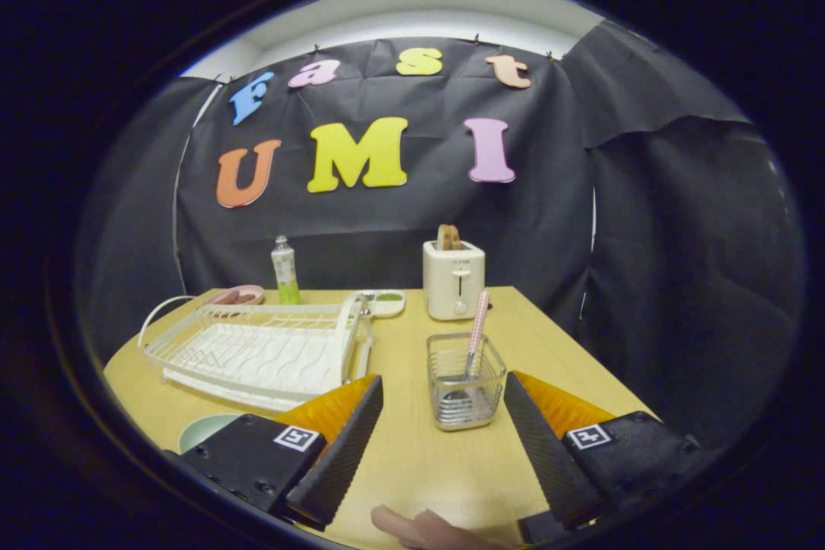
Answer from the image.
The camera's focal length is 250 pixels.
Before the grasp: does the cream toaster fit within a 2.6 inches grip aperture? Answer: No.
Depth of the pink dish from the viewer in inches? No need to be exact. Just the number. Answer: 23
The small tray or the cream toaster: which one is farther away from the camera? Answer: small tray
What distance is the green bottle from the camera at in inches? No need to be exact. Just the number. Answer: 21
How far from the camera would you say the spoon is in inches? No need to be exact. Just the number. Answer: 11
